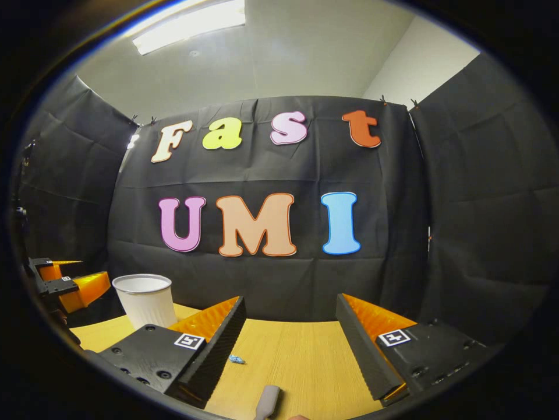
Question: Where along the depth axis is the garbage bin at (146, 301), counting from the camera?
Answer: 40.3 cm.

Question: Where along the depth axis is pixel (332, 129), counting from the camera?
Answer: 91.5 cm.

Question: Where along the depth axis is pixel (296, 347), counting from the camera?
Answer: 48.5 cm.

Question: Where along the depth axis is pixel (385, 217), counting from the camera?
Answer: 78.9 cm.

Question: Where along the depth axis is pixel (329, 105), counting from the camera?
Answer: 95.5 cm.

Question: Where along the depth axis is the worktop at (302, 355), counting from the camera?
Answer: 42.9 cm.

